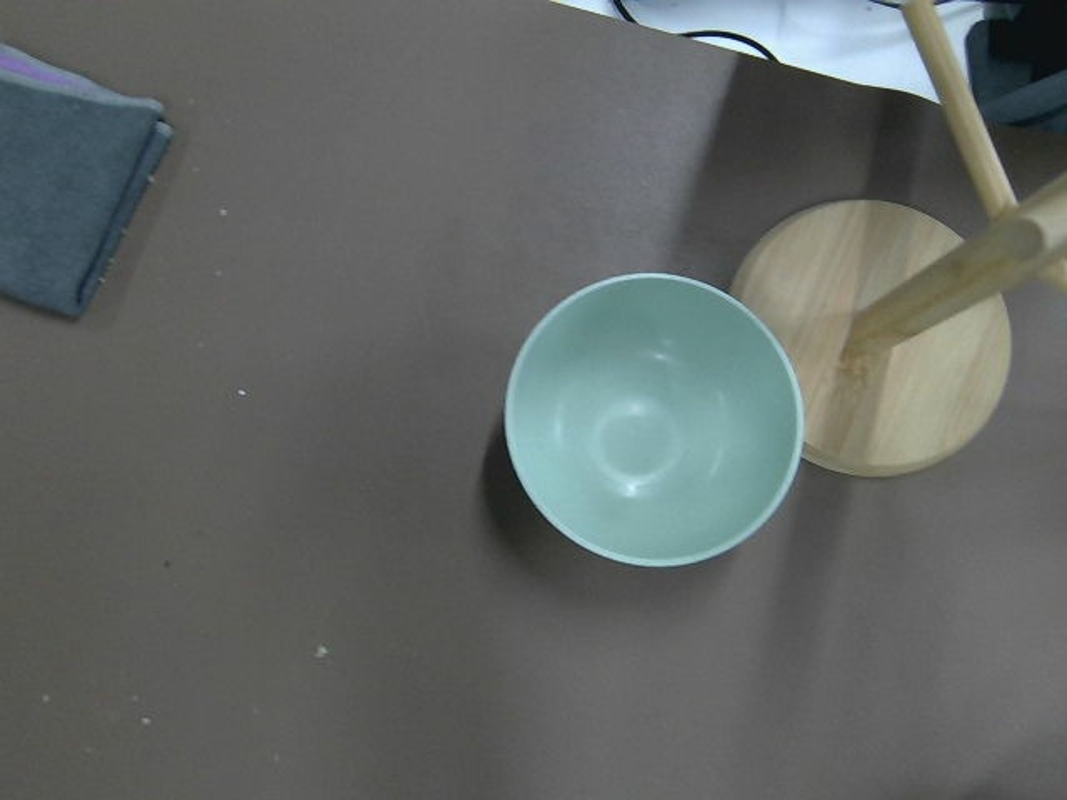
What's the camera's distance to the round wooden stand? Around 40.0 centimetres.
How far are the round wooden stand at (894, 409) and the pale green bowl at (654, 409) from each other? Estimated: 12.5 centimetres.
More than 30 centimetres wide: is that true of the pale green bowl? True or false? false
